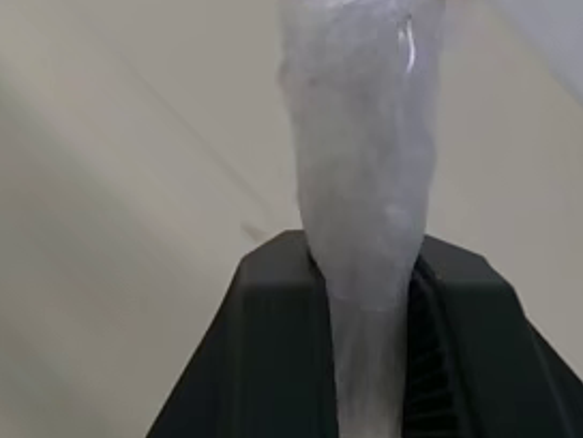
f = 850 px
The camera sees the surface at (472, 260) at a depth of 8.4 cm.
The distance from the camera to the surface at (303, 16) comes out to 7.9 cm.
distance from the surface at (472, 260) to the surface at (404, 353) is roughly 1.1 cm
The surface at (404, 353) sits 8.4 cm from the camera.
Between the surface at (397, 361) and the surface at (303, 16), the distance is 3.5 cm.
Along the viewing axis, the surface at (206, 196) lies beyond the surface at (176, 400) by 18.3 cm.
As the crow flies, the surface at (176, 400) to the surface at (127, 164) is 17.5 cm.
